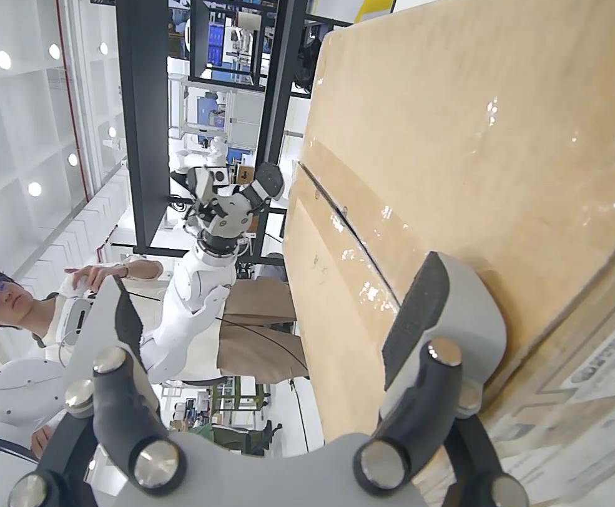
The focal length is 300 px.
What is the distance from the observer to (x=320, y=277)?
23.6cm

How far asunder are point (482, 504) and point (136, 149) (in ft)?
2.53

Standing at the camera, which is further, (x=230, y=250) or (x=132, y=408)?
(x=230, y=250)

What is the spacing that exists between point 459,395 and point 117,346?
9.3 centimetres

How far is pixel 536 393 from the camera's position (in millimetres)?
85

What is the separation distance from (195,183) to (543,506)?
1.462 ft

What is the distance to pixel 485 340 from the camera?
0.264ft

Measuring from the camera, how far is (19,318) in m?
0.89

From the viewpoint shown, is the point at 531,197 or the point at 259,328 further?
the point at 259,328

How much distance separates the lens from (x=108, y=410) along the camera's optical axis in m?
0.06

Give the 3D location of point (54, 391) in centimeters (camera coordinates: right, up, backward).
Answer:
(-42.2, -23.6, -46.1)

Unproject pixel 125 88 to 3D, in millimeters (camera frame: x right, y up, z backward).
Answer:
(-384, 343, -586)

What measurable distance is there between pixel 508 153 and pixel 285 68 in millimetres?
656

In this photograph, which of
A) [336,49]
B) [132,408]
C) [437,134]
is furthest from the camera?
[336,49]

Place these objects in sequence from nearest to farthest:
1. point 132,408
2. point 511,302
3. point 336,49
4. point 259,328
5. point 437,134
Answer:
point 132,408 < point 511,302 < point 437,134 < point 336,49 < point 259,328

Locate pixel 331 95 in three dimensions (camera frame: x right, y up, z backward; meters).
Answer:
(0.019, 0.124, -0.240)

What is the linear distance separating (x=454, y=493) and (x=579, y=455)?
0.10 meters

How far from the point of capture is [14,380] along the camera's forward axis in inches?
17.08

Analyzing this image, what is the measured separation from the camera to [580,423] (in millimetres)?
104

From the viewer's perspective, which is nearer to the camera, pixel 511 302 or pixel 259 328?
pixel 511 302

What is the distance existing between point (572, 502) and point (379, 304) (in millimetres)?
201

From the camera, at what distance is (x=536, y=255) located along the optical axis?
0.08 m

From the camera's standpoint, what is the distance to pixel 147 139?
2.295 ft
